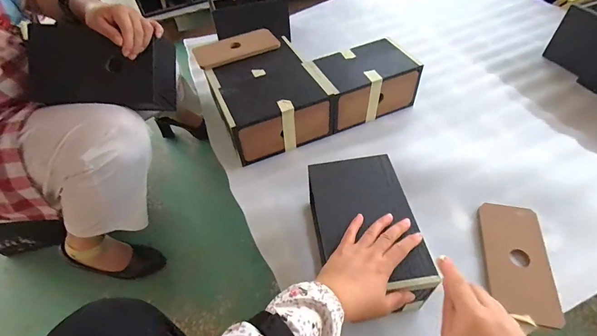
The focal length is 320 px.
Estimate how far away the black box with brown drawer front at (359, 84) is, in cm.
74.3
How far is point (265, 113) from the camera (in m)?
0.669
